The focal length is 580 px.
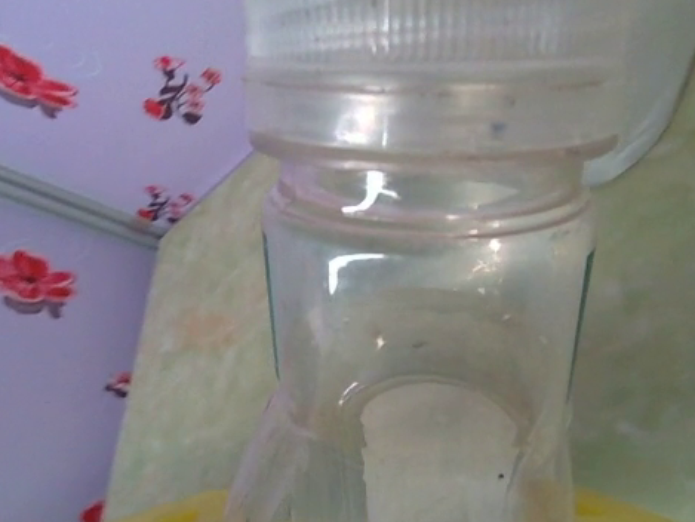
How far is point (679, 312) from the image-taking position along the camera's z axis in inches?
9.14

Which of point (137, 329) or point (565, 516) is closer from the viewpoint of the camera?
point (565, 516)

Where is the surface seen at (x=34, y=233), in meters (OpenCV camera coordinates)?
(-0.434, -0.037, 0.816)

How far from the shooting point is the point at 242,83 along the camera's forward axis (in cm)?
62.8

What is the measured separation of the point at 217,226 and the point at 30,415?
0.35 m

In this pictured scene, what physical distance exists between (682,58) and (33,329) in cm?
78.8

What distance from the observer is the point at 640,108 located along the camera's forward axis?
0.837 ft

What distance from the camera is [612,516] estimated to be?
0.240 feet

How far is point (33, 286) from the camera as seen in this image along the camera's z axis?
0.79 metres

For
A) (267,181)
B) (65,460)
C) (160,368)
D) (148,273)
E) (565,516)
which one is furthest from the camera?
(148,273)

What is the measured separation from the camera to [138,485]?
0.62 m

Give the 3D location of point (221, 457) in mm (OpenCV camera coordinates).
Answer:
(-109, 171, 498)

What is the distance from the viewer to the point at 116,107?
0.68 metres

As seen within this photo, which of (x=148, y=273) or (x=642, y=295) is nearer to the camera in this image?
(x=642, y=295)

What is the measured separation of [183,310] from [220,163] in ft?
0.65

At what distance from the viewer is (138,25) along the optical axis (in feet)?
1.89

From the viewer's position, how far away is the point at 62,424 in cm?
75.5

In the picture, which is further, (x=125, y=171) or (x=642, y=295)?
(x=125, y=171)

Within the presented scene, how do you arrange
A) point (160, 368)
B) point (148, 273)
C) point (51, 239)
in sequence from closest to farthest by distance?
1. point (160, 368)
2. point (51, 239)
3. point (148, 273)

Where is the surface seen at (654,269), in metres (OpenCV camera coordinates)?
(0.135, 0.004, 0.247)

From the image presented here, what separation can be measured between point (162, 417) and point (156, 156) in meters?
0.33

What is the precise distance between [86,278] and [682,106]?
0.79m

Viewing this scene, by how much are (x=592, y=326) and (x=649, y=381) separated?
38 millimetres
